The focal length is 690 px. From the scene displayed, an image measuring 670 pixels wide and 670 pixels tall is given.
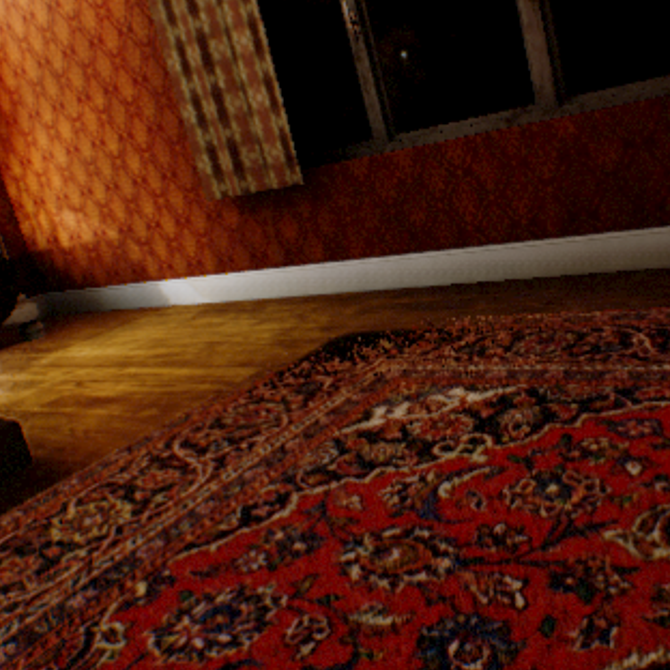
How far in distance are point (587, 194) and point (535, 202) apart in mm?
231

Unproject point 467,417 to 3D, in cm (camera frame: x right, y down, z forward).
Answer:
(33, 20, 168)

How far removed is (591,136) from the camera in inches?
97.3

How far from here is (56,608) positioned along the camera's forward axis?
1.44 meters

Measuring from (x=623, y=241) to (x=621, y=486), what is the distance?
1.61m

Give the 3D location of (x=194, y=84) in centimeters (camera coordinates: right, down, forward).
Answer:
(-70, -129, 360)

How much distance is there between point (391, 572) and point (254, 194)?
2.81 m

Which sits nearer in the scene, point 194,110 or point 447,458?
point 447,458

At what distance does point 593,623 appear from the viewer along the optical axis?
3.14 ft

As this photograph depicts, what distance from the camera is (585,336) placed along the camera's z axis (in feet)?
6.57

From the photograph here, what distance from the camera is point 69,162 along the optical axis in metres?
4.66

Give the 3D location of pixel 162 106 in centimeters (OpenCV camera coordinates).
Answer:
(-93, -128, 394)

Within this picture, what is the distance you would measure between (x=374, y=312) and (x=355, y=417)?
1.16 m

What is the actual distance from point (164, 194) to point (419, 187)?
1.77 metres

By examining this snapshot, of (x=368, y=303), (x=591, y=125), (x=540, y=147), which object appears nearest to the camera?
(x=591, y=125)

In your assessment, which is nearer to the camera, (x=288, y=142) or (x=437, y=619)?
(x=437, y=619)

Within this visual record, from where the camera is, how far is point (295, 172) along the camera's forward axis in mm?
3362

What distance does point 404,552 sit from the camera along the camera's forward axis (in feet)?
4.10

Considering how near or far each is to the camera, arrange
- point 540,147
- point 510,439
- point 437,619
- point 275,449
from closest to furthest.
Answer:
1. point 437,619
2. point 510,439
3. point 275,449
4. point 540,147

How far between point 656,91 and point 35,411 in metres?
2.69

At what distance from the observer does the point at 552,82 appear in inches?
102

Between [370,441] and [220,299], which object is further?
[220,299]

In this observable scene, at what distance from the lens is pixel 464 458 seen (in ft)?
4.91
